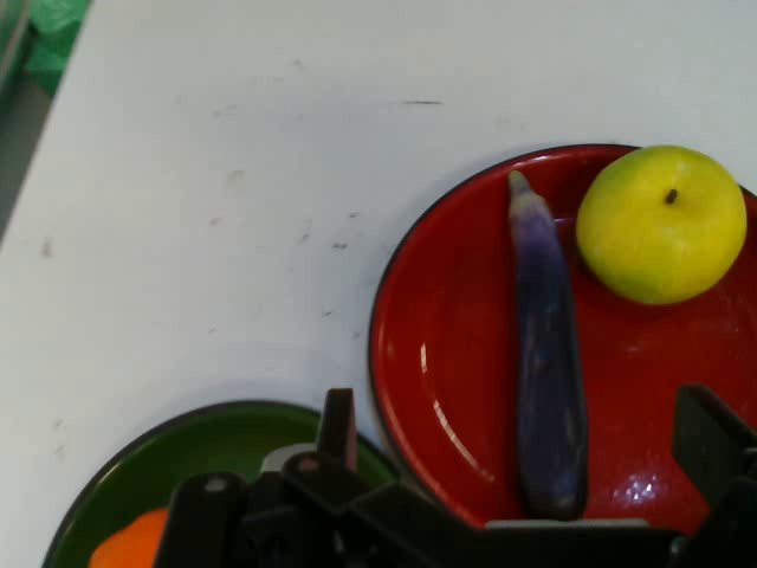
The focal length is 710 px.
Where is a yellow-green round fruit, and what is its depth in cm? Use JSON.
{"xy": [660, 227], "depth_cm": 36.3}
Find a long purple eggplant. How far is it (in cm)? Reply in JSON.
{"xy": [552, 438], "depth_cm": 35.9}
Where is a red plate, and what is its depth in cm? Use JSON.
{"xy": [442, 326], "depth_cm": 43.5}
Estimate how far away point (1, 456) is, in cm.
45.6
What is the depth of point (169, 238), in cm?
50.4
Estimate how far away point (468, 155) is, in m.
0.489
